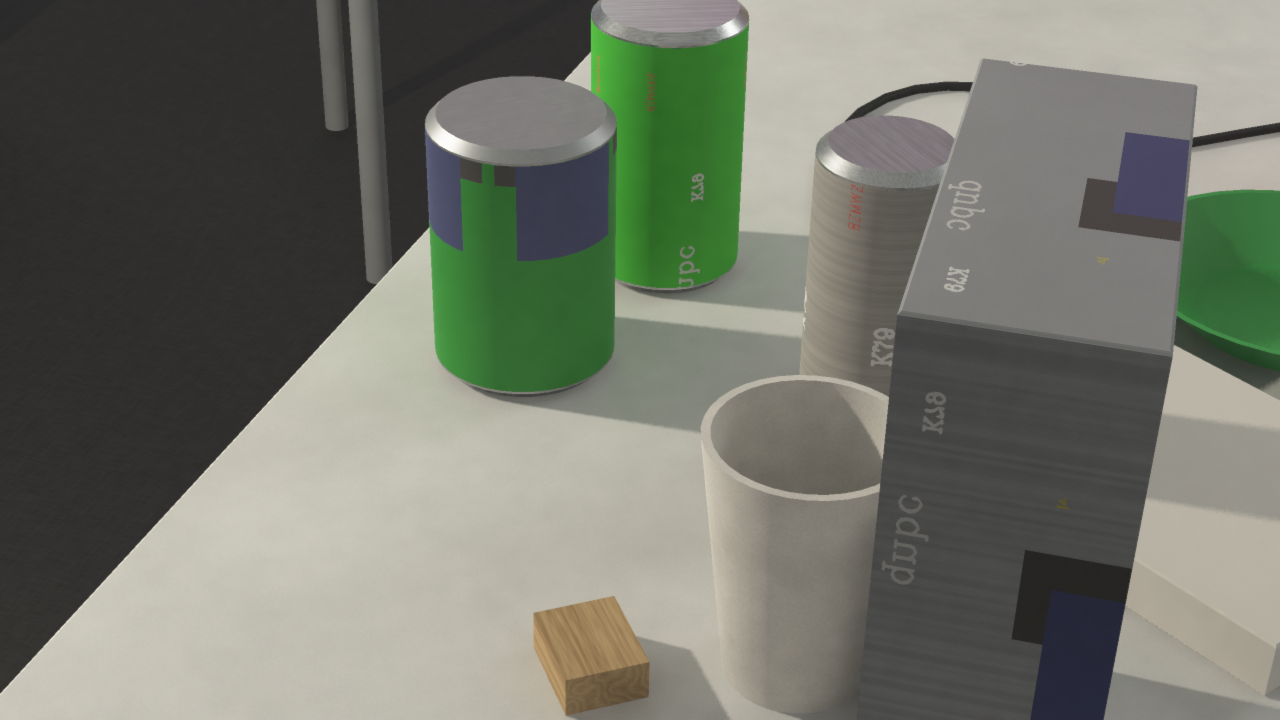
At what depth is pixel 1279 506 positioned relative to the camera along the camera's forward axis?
0.702 metres

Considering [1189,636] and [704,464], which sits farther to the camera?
[1189,636]

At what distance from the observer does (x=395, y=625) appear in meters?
0.672

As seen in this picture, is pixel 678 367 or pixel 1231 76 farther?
pixel 1231 76

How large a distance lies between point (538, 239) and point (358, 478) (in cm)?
11.3

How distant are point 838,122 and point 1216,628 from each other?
42.5 centimetres

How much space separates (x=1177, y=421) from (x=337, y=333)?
0.343 m

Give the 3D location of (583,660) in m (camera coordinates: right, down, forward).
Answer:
(-0.018, 0.097, 0.636)

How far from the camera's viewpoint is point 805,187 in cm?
95.1

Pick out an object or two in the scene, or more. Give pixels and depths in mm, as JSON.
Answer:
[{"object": "box", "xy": [1028, 398], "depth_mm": 442}, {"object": "block", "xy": [591, 655], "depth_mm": 638}]

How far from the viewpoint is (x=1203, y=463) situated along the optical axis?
723 mm

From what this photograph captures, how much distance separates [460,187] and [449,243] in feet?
0.091

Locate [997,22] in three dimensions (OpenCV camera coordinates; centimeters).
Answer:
(20.4, -19.3, 112.9)

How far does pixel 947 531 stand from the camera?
1.531 ft

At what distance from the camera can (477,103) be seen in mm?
767

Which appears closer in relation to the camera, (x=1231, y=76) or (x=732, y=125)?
(x=732, y=125)

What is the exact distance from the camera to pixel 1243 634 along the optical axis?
64.7 cm

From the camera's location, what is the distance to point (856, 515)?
1.924 feet
